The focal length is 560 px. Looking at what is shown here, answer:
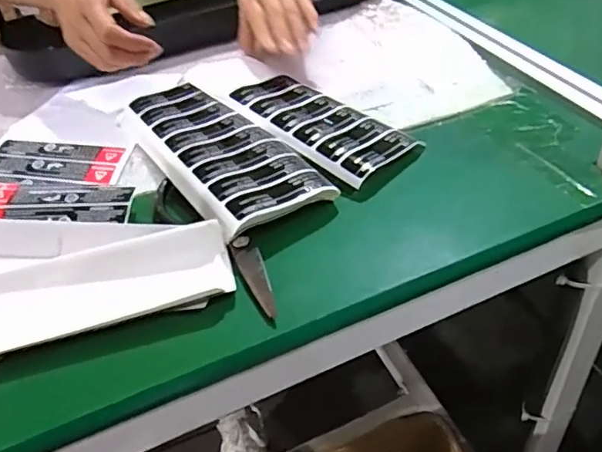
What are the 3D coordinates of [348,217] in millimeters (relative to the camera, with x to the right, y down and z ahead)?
(37, -7, 438)

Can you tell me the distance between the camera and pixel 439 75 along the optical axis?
0.576m

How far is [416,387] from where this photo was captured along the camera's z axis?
3.691 ft

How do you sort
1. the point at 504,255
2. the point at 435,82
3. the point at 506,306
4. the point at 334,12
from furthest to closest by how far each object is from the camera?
the point at 506,306, the point at 334,12, the point at 435,82, the point at 504,255

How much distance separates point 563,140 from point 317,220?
0.228m

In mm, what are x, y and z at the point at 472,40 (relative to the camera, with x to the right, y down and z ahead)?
(190, -205, 625)

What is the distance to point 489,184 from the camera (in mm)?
446

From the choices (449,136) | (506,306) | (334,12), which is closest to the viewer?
(449,136)

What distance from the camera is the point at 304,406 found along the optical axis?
1.166m

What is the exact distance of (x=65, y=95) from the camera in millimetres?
617

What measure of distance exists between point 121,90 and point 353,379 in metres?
0.814

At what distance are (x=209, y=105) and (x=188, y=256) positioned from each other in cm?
18.1

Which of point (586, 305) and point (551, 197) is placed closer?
point (551, 197)

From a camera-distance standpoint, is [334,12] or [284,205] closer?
[284,205]

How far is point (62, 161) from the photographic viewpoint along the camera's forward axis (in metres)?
0.523

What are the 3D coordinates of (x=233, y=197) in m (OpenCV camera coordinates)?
(-0.050, -0.021, 0.423)

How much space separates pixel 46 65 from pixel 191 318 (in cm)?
43.5

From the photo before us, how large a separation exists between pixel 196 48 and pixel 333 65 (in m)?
0.204

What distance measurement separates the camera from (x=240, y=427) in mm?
1008

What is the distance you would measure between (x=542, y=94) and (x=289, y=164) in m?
0.270

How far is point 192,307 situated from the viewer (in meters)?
0.383

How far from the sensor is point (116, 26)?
513 millimetres
